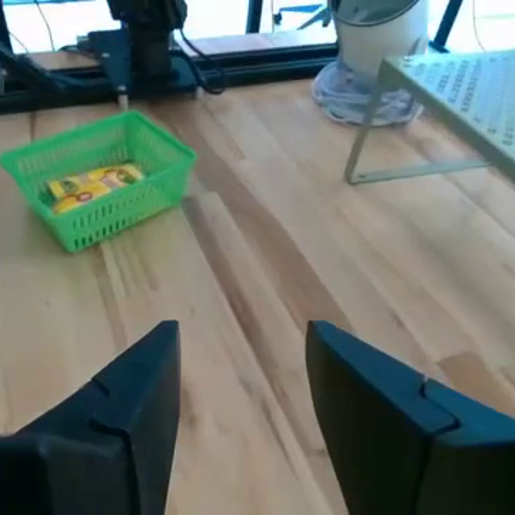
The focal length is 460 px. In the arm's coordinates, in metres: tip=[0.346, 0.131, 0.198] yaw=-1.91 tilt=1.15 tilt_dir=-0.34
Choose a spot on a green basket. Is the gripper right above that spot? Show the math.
Green basket: pixel (99, 178)
Spot straight below the gripper: below the image
Offset right in the image ≈ -0.120 m
Offset up in the image ≈ 0.315 m
Image right, in the arm's axes = (cos(yaw), sin(yaw)) = (cos(-1.91), sin(-1.91)) = (-0.333, -0.943)
Image up, in the arm's axes = (-sin(yaw), cos(yaw)) = (0.943, -0.333)
Move = offset right × image right + offset up × image up = -0.120 × (-0.333, -0.943) + 0.315 × (0.943, -0.333) = (0.337, 0.008) m
Goal = tip + move = (0.346, 0.131) + (0.337, 0.008) = (0.683, 0.139) m
Length of the move = √(0.337² + 0.008²) = 0.337 m
Lined up (within 0.02 m)? 0.337 ≥ 0.02, so no
